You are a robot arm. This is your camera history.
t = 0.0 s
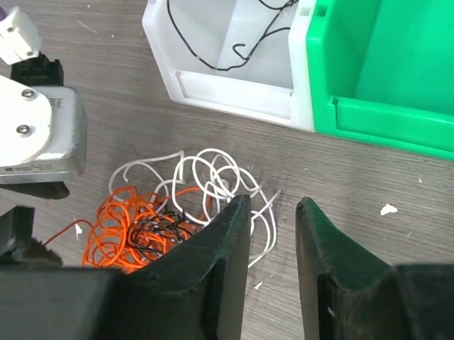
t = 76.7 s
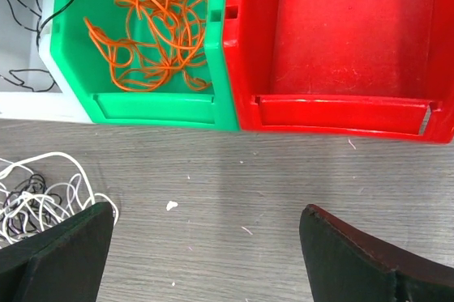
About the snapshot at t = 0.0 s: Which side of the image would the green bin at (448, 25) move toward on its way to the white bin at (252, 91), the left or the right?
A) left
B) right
A) left

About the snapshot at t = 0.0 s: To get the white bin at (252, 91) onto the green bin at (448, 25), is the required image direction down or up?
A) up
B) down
A) up

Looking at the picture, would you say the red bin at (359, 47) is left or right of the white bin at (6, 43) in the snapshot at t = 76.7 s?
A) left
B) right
B) right

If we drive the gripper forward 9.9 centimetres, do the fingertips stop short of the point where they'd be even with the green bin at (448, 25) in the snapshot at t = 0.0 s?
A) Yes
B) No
A) Yes

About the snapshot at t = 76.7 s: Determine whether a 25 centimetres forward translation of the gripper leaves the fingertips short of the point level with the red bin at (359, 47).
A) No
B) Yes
A) No

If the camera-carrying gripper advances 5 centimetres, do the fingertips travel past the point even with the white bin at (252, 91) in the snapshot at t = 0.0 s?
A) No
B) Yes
A) No

